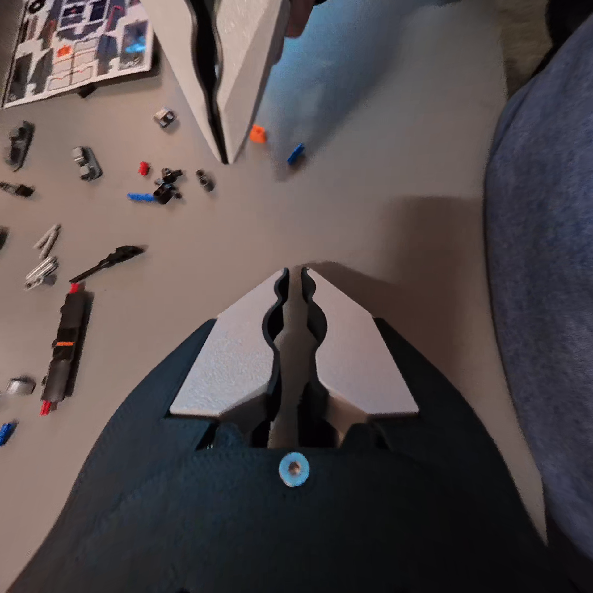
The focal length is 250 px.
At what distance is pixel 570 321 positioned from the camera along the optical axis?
109 mm

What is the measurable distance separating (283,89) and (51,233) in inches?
8.47

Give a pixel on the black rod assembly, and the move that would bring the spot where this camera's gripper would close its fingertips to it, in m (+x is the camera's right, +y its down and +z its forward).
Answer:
[65, 346], offset (-0.155, 0.049, 0.016)

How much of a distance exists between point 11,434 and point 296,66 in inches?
13.41

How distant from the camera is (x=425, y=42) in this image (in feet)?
0.634

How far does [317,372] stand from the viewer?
73 millimetres

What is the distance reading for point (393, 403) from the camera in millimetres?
65

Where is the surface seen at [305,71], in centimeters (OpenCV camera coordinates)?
(0.7, -18.3, 20.2)

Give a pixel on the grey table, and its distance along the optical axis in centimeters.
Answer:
[321,224], 17.2 centimeters

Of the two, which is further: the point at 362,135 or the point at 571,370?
the point at 362,135

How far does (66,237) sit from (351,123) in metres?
0.237

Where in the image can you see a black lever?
[109, 261]

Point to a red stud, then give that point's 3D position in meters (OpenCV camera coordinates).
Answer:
[144, 168], at (-0.119, -0.100, 0.195)

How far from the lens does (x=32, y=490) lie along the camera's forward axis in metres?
0.156

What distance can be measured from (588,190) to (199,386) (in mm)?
169

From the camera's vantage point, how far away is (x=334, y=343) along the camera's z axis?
0.275 ft

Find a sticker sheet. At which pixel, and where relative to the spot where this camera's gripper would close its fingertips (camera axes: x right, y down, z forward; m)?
[80, 48], offset (-0.202, -0.216, 0.081)

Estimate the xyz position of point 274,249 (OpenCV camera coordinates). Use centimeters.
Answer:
(-1.5, -3.3, 17.2)

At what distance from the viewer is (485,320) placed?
14.7cm

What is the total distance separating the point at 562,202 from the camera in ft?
0.375

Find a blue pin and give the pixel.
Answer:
[296,153]

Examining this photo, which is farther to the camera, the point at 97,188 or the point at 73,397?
the point at 97,188

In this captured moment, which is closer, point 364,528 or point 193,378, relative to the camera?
point 364,528
